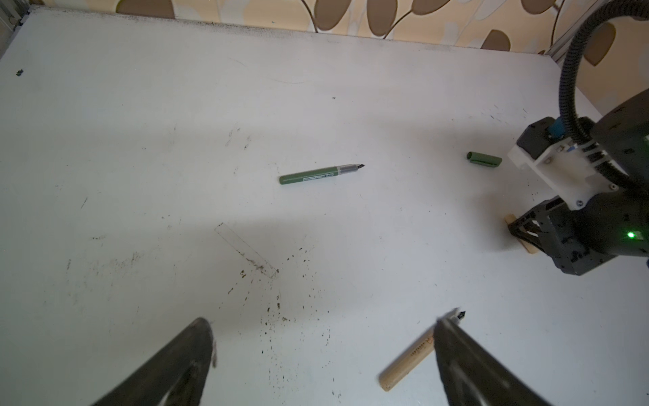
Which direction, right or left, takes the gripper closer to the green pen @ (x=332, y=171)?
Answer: right
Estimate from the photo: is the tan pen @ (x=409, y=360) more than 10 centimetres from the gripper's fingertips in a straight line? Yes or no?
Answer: yes
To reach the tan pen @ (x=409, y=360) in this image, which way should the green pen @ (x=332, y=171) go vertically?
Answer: down
